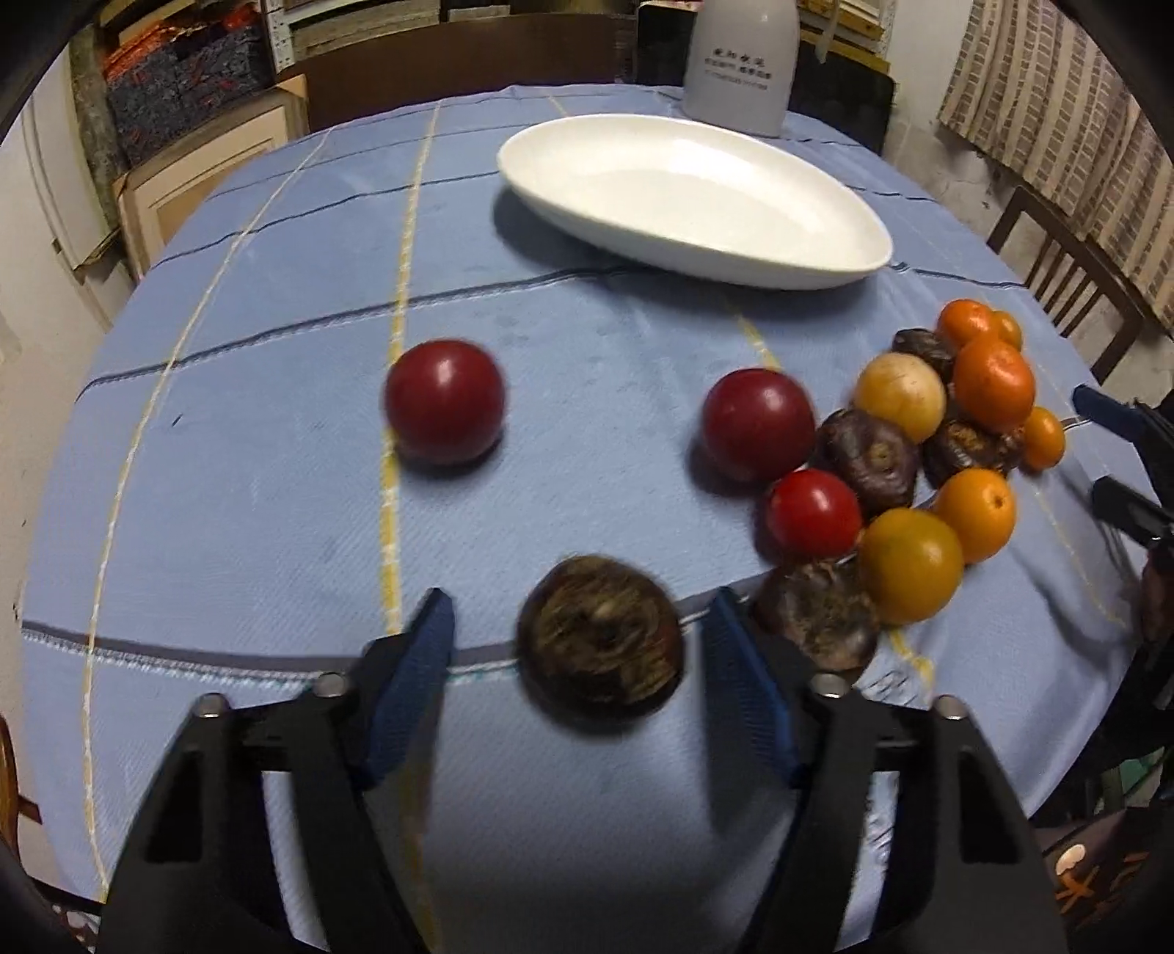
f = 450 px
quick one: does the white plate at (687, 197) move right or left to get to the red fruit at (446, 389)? Left
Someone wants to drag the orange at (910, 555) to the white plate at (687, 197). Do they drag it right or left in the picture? Left
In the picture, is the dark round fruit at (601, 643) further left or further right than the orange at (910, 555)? Left
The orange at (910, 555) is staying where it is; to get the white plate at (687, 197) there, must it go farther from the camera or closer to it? Closer
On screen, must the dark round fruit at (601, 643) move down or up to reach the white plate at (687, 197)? Up
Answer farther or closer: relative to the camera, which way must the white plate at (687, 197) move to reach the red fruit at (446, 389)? Closer
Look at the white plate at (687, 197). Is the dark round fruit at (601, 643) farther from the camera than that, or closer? Closer
